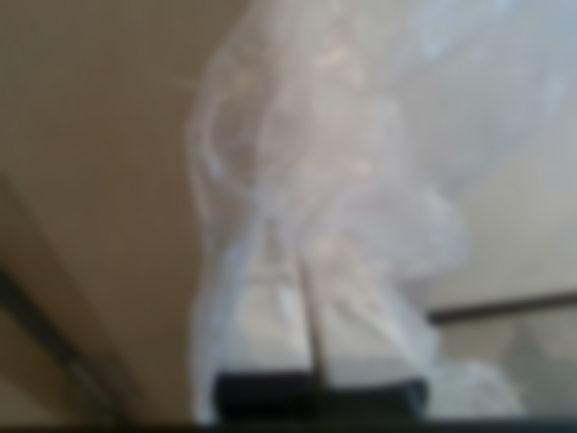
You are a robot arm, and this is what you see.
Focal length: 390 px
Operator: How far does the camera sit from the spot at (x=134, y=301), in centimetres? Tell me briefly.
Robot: It's about 38.3cm away.
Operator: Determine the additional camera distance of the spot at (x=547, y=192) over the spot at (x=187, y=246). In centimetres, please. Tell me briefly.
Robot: The spot at (x=547, y=192) is farther by 30.5cm.
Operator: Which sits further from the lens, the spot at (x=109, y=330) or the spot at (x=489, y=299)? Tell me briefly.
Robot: My answer is the spot at (x=489, y=299).
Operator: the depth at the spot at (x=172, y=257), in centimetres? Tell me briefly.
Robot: 34.4cm or so.
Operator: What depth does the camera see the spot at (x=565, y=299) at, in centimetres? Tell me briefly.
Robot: Roughly 94.3cm.
